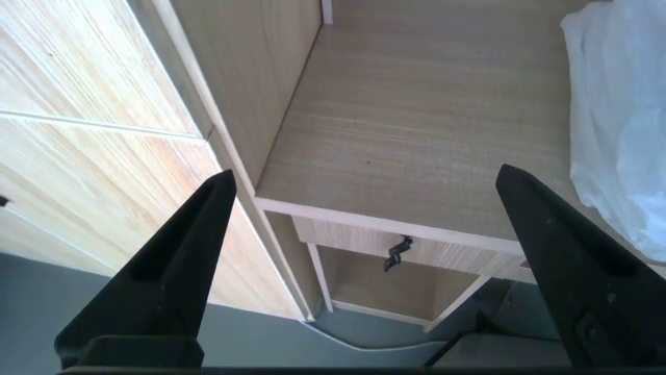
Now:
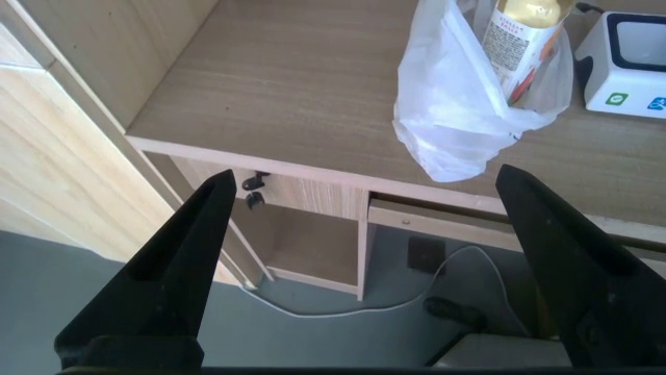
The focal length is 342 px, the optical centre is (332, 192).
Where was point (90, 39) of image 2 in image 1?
[240, 95]
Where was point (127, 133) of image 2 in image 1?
[257, 195]
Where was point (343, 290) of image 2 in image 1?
[410, 321]
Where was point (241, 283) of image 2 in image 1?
[304, 318]
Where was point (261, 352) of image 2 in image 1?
out of view
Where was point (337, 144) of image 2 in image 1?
hidden
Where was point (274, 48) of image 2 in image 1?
[401, 88]
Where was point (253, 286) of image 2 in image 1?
[312, 319]
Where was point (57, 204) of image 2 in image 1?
[128, 250]
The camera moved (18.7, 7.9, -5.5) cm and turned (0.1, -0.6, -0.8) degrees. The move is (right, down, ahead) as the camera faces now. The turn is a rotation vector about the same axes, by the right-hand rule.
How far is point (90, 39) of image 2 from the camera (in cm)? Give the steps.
In image 1: (240, 95)
Lens distortion: small
Without the rotation = (240, 95) rotated by (-0.1, 0.6, 0.8) degrees = (245, 95)
Parallax in x = 245 - 90 = 155 px
Pixels from centre = 245 - 332 = -87 px
Depth = (focal length * move right - pixels from centre * move ahead) / parallax = (342 * 18.7 - (-87) * (-5.5)) / 155 = (6395.4 - 478.5) / 155 = 5916.9 / 155 = 38.2 cm
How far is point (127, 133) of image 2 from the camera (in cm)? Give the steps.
In image 1: (257, 195)
Lens distortion: small
Without the rotation = (257, 195) rotated by (-0.1, 0.6, 0.8) degrees = (261, 195)
Parallax in x = 261 - 127 = 134 px
Pixels from centre = 261 - 332 = -71 px
Depth = (focal length * move right - pixels from centre * move ahead) / parallax = (342 * 18.7 - (-71) * (-5.5)) / 134 = (6395.4 - 390.5) / 134 = 6004.9 / 134 = 44.8 cm
